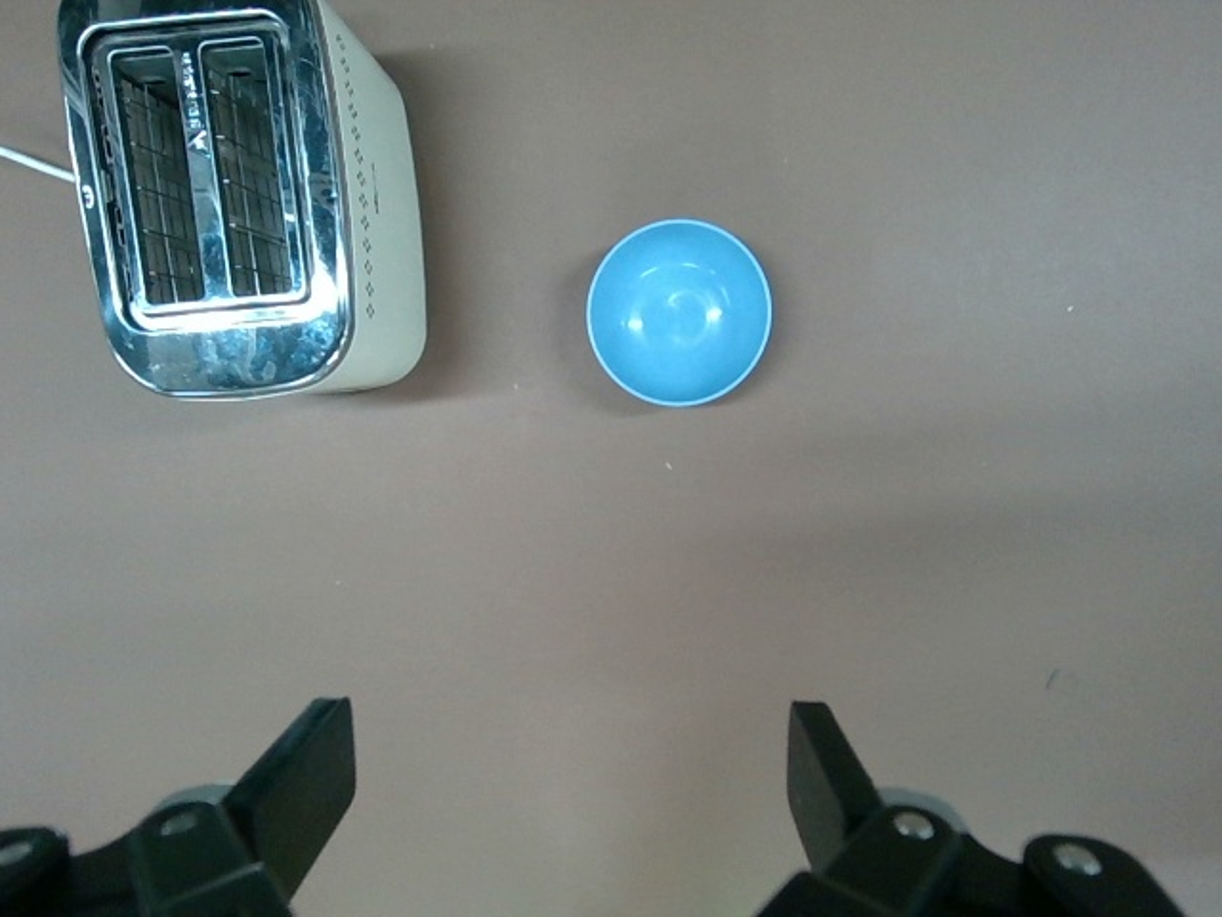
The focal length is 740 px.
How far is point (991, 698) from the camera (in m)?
0.624
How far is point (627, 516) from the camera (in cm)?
61.6
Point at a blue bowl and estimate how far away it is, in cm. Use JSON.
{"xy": [680, 300], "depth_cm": 57.7}
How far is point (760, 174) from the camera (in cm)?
58.3
